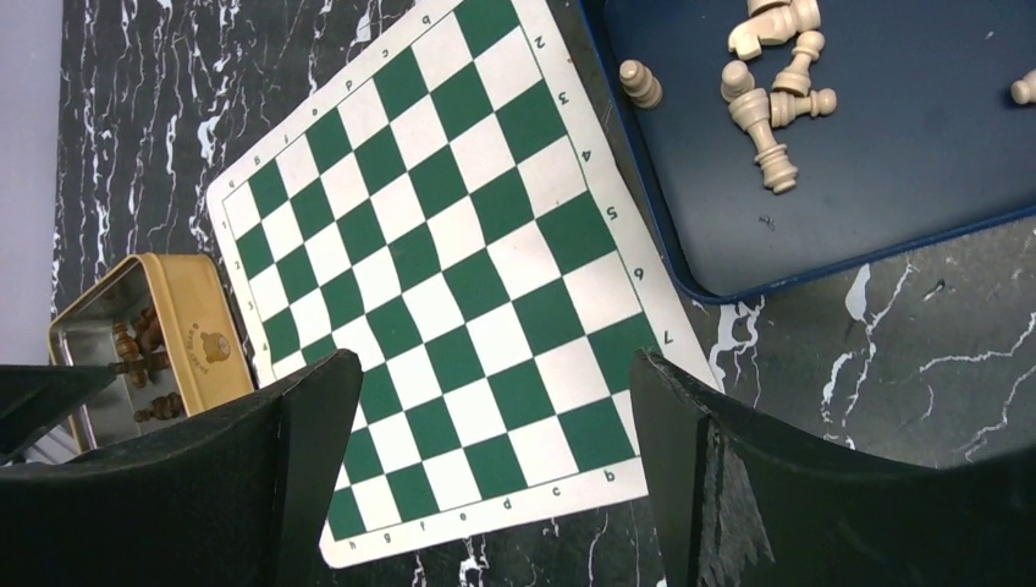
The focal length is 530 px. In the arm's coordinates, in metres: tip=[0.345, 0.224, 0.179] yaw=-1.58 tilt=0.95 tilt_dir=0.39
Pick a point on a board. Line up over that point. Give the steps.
Board: at (433, 237)
Going straight down, the gripper lands at: (642, 323)
Error right in the picture ≈ -0.137 m
Error up in the picture ≈ 0.053 m
Picture right, in the arm's axes = (cos(yaw), sin(yaw)) = (cos(-1.58), sin(-1.58)) = (-0.009, -1.000)
Picture up, in the arm's axes = (-sin(yaw), cos(yaw)) = (1.000, -0.009)
Move = error right * picture right + error up * picture up = -0.137 * (-0.009, -1.000) + 0.053 * (1.000, -0.009) = (0.054, 0.137) m
New position = tip + move = (0.345, 0.224) + (0.054, 0.137) = (0.399, 0.361) m
Length of the move = sqrt(0.054^2 + 0.137^2) = 0.147 m
Lined up before the move (within 0.02 m)? 0.147 >= 0.02, so no
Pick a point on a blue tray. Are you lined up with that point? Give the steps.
Blue tray: at (915, 162)
Going straight down, the gripper lands at: (642, 323)
Error right in the picture ≈ 0.122 m
Error up in the picture ≈ 0.074 m
Picture right, in the arm's axes = (cos(yaw), sin(yaw)) = (cos(-1.58), sin(-1.58)) = (-0.009, -1.000)
Picture up, in the arm's axes = (-sin(yaw), cos(yaw)) = (1.000, -0.009)
Move = error right * picture right + error up * picture up = 0.122 * (-0.009, -1.000) + 0.074 * (1.000, -0.009) = (0.073, -0.123) m
New position = tip + move = (0.345, 0.224) + (0.073, -0.123) = (0.418, 0.101) m
Length of the move = sqrt(0.073^2 + (-0.123)^2) = 0.143 m
Lined up (within 0.02 m)? 0.143 >= 0.02, so no
